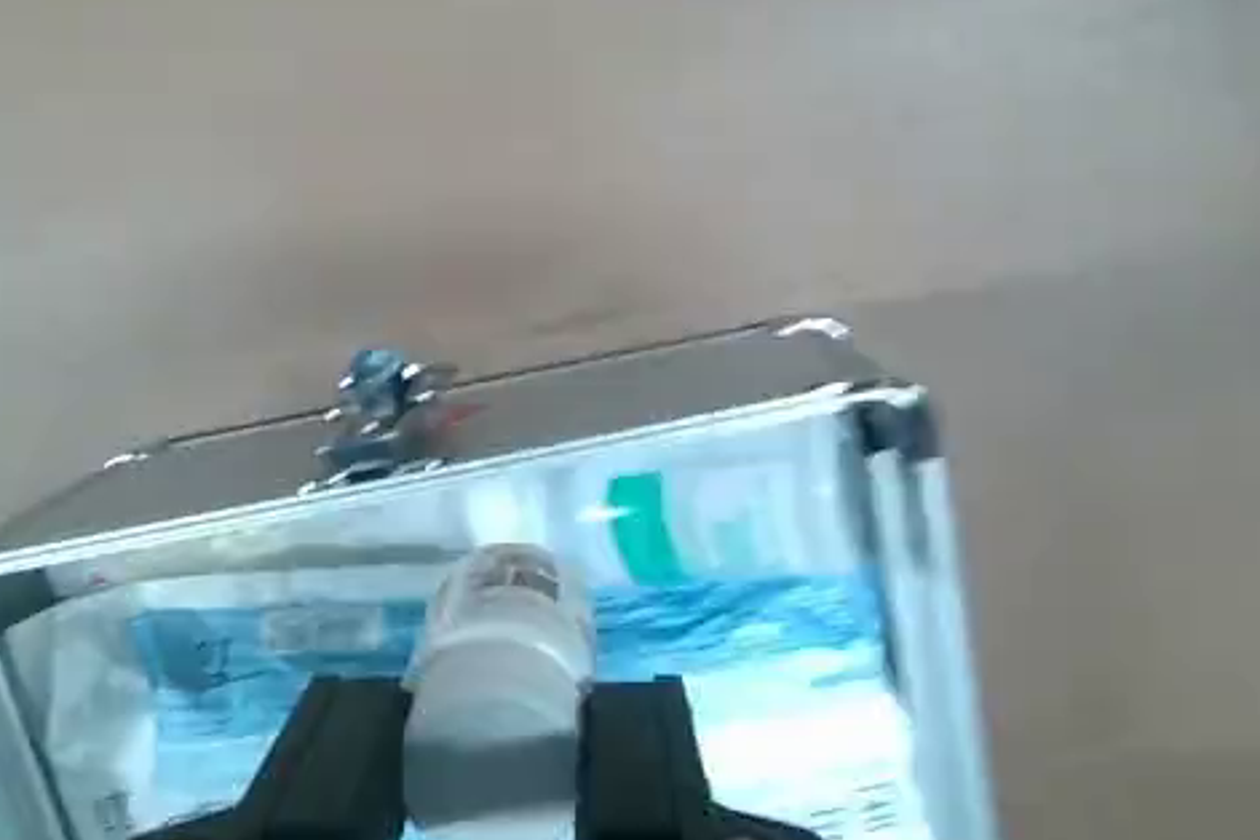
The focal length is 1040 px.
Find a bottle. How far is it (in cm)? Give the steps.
Location: (504, 662)
Endpoints: (409, 688), (578, 713)
Size in pixels = √((578 - 409)² + (713 - 688)²) = 171 px
True size ≈ 2.3 cm
Distance from the camera = focal length · true size / size in pixels = 1040 · 2.3 / 171 = 14.0 cm
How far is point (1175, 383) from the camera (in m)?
0.332
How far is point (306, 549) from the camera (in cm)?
26.7
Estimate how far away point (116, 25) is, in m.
0.335
